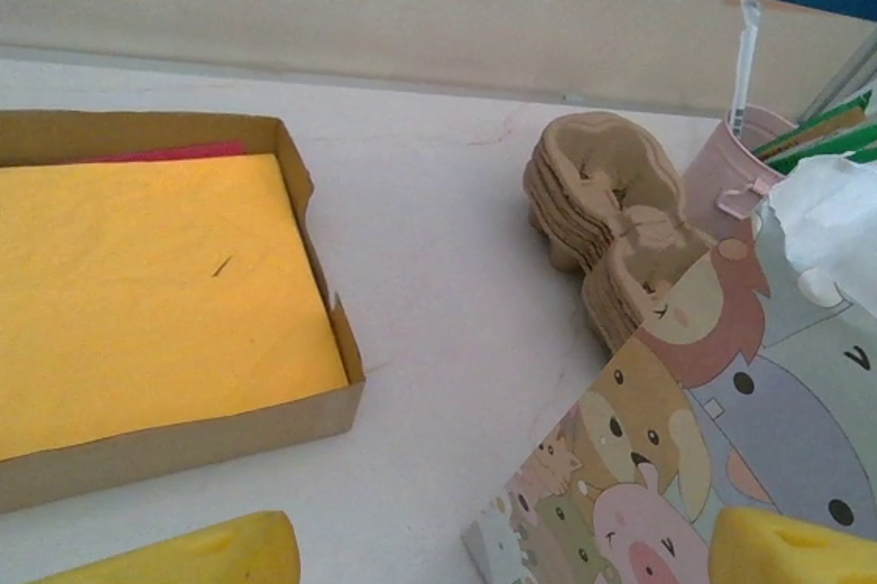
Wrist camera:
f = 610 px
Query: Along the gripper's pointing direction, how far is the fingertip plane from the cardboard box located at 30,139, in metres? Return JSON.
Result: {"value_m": 0.284}
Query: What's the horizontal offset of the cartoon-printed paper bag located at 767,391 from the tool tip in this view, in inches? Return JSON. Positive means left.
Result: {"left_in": -2.6}
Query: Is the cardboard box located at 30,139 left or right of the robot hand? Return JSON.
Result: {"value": "left"}
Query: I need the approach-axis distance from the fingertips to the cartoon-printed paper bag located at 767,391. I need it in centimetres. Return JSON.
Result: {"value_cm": 5.8}
